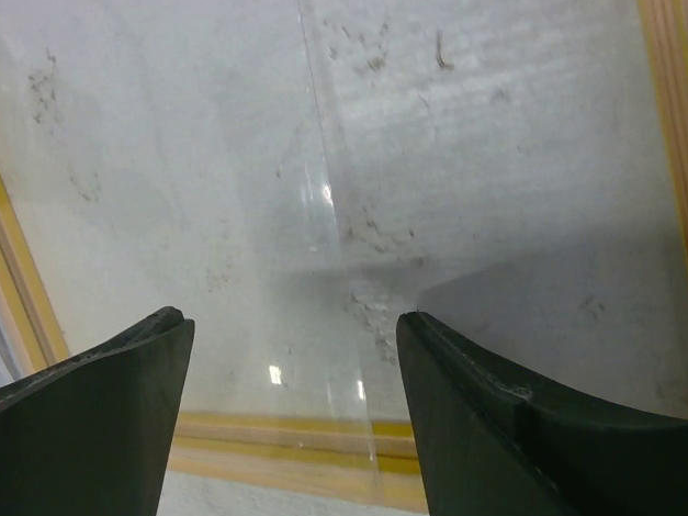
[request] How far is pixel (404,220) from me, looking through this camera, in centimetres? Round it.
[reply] 15
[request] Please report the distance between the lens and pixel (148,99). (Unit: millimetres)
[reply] 185
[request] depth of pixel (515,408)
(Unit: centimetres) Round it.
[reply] 8
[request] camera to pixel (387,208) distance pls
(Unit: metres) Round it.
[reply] 0.15
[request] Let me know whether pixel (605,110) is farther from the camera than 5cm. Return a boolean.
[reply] True
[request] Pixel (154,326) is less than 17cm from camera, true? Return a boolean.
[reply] True
